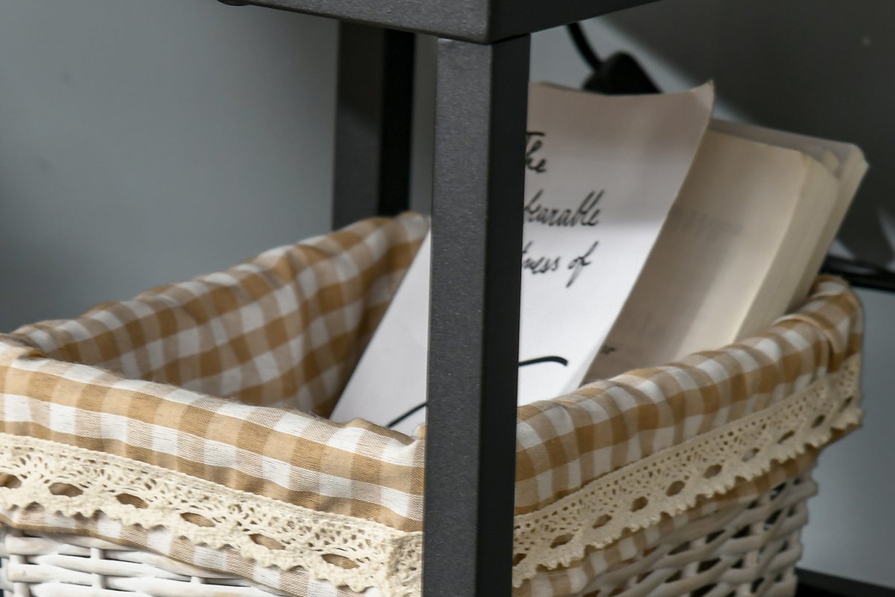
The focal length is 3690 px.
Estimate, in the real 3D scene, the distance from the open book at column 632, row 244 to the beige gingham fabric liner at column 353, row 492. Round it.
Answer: approx. 18 cm
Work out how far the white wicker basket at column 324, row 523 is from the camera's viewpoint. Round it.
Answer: approx. 112 cm
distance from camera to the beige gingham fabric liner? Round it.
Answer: approx. 112 cm
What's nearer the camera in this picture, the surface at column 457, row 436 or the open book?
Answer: the surface at column 457, row 436
